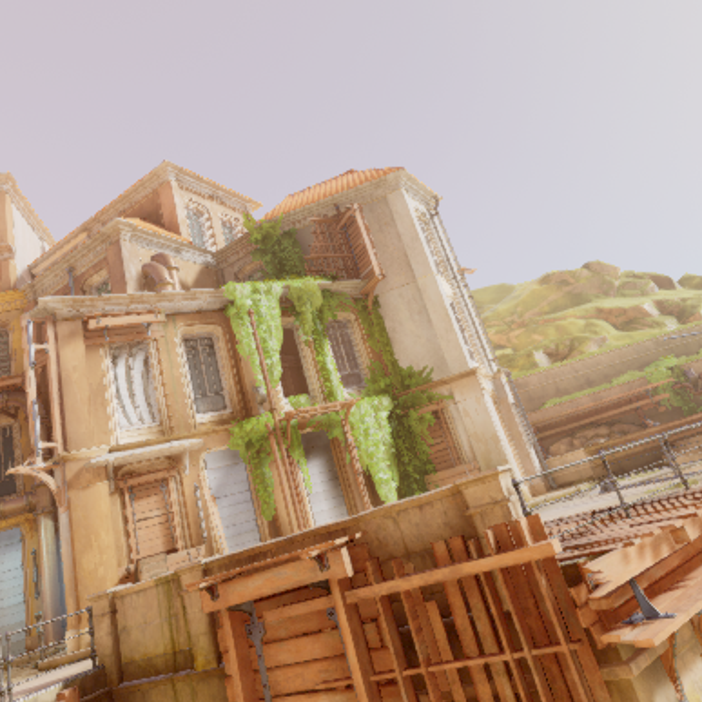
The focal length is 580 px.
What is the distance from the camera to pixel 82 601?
14667 millimetres

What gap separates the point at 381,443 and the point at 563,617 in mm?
13236

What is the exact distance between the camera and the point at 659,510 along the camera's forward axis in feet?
27.7

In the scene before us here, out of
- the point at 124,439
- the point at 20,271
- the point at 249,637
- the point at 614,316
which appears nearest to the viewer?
the point at 249,637

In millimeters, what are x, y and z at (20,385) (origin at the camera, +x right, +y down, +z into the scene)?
(-11956, 1140, 20936)

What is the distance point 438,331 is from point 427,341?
57 cm

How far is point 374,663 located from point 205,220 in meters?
21.8

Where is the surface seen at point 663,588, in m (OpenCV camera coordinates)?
(3.75, 2.80, 7.59)

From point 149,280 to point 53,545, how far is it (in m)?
9.48

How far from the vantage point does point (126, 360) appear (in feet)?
58.0

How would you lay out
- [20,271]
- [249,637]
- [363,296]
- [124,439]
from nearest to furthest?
[249,637] → [124,439] → [363,296] → [20,271]

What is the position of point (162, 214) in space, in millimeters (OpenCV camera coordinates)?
(-8193, -5974, 24328)

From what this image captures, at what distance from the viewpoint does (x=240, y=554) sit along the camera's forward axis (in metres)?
9.52

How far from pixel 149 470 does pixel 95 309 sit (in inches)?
199

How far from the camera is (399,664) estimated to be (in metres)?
7.64

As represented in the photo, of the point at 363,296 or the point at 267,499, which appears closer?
the point at 267,499

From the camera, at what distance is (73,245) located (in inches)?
1068

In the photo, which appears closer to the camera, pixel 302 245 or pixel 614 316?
pixel 302 245

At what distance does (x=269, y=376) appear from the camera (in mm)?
19159

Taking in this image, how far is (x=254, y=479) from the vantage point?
1779 centimetres

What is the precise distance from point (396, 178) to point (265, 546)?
1696cm

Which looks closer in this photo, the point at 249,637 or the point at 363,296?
the point at 249,637

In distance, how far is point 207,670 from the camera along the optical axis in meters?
9.52
